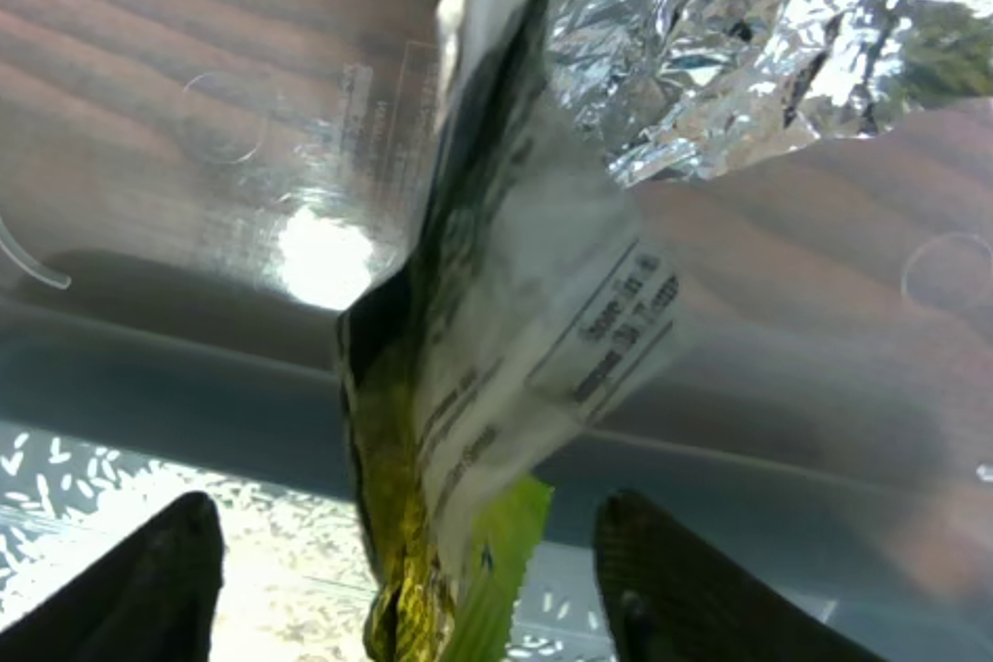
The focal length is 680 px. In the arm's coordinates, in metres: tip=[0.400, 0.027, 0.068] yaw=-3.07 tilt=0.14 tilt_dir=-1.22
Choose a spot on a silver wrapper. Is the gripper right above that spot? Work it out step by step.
Silver wrapper: at (761, 30)
Where the gripper would land: (419, 327)
Gap right in the picture ≈ 0.070 m
Gap up in the picture ≈ 0.068 m
Picture right, in the arm's axes = (cos(yaw), sin(yaw)) = (cos(-3.07), sin(-3.07)) = (-0.997, -0.072)
Picture up, in the arm's axes = (-sin(yaw), cos(yaw)) = (0.072, -0.997)
Move = gap right × picture right + gap up × picture up = 0.070 × (-0.997, -0.072) + 0.068 × (0.072, -0.997) = (-0.065, -0.073) m
Goal = tip + move = (0.400, 0.027) + (-0.065, -0.073) = (0.335, -0.046) m
Length of the move = √((-0.065)² + (-0.073)²) = 0.098 m
Lined up (within 0.02 m)? 0.098 ≥ 0.02, so no
